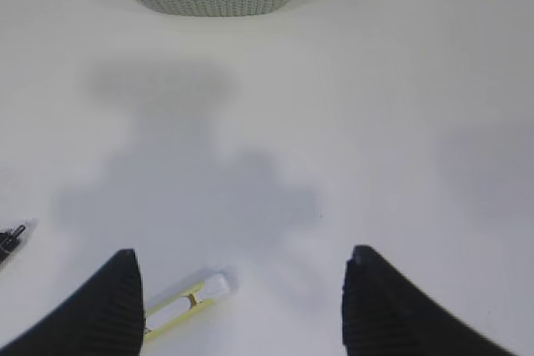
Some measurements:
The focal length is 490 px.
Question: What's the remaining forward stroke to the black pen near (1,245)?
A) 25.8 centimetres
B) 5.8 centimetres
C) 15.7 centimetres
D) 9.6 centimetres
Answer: C

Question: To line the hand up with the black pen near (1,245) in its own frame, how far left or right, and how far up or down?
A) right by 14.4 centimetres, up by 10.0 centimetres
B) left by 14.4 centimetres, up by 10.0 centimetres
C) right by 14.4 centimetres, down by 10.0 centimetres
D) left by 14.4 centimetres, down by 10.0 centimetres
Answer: D

